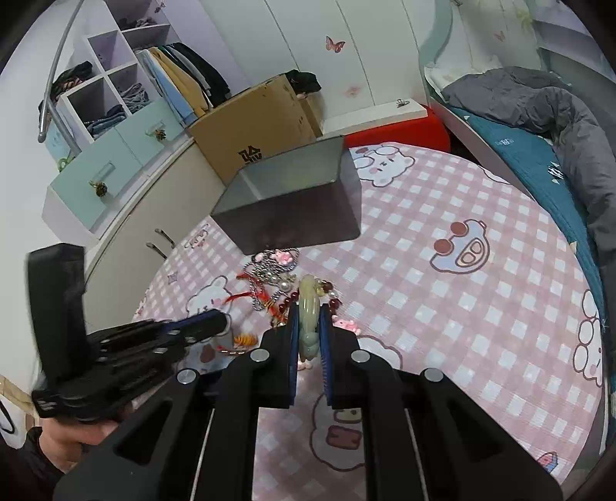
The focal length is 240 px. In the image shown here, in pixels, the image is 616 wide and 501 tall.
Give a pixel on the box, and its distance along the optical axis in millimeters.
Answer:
(293, 200), 200 millimeters

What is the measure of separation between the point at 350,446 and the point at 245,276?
19.7 centimetres

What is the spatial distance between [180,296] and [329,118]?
151.8 cm

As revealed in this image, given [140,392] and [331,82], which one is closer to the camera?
[140,392]

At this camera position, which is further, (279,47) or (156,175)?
(279,47)

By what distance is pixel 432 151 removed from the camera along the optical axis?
0.845ft

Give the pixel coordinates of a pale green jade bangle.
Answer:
(309, 312)

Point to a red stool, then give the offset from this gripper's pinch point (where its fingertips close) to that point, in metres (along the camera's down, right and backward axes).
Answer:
[400,131], offset (-0.700, 0.520, -1.001)

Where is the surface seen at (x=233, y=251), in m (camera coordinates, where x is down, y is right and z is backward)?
(0.000, -0.094, -0.293)

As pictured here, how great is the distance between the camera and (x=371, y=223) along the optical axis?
9.02 inches

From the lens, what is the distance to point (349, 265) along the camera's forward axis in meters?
0.21

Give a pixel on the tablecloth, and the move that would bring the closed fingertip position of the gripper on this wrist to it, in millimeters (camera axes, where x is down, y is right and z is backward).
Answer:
[481, 301], offset (0, 126, -7)

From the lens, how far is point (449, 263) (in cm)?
16.6

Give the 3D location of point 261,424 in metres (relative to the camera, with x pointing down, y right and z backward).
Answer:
(0.130, -0.034, -0.141)

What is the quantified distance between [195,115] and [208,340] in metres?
1.19

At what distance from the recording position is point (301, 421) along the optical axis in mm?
135

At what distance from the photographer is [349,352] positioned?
0.275ft

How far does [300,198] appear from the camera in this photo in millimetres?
198

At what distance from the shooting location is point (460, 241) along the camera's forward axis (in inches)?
6.82

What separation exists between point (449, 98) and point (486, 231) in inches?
48.38

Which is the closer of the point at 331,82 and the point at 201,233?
the point at 201,233
